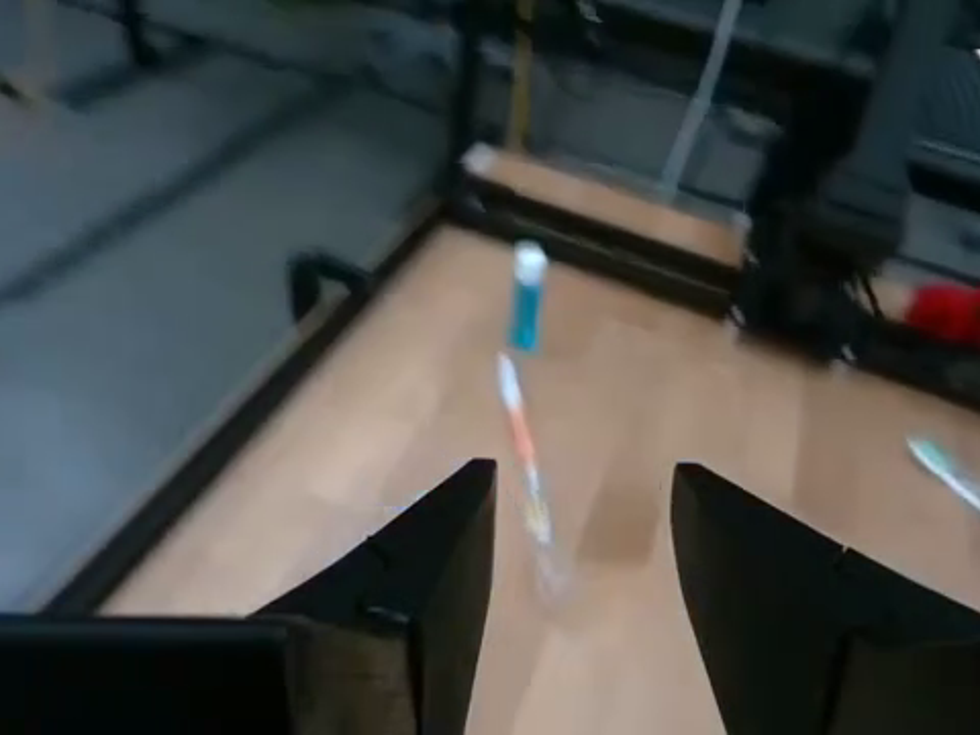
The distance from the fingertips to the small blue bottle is 432 millimeters.
